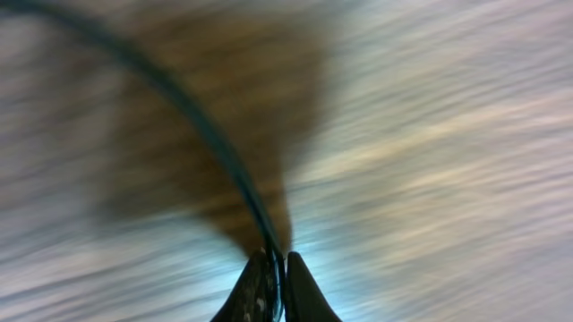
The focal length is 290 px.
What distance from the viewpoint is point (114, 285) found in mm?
94

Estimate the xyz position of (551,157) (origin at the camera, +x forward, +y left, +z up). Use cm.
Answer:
(10.9, -10.2, 0.1)

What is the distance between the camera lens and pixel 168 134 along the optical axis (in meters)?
0.079

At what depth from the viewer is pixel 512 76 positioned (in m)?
0.092

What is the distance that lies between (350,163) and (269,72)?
3.8 centimetres

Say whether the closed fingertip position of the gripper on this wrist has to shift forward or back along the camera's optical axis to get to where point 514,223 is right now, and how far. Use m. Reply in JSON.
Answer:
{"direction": "forward", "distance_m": 0.024}

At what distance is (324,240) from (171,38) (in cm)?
7.9

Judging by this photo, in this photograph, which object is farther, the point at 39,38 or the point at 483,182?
the point at 483,182

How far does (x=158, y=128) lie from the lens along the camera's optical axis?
0.077 metres

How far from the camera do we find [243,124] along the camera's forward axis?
8.1cm

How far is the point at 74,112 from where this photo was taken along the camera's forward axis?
0.072 meters

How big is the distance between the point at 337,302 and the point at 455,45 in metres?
0.101

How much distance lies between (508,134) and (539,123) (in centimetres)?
1.2

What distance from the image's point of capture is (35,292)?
0.292 feet

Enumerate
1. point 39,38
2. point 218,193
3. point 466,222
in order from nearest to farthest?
point 39,38, point 218,193, point 466,222

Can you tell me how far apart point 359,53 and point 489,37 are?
0.041 meters

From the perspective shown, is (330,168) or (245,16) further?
(330,168)

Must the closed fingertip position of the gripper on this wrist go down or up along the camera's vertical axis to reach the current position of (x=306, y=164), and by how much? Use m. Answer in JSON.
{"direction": "up", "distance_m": 0.033}

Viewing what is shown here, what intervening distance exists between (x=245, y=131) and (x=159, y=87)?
2.5cm

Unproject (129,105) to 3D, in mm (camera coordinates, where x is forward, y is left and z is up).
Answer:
(74, 40, 14)

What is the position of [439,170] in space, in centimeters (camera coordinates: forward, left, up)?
(10.1, -5.4, -0.4)

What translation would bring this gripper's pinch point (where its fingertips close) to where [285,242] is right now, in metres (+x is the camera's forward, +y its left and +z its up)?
(0.005, -0.001, 0.006)

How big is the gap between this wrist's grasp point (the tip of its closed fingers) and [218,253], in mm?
22

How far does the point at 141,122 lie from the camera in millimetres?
76

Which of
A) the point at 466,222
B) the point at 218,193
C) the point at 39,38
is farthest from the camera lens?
the point at 466,222

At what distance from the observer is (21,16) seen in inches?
2.48
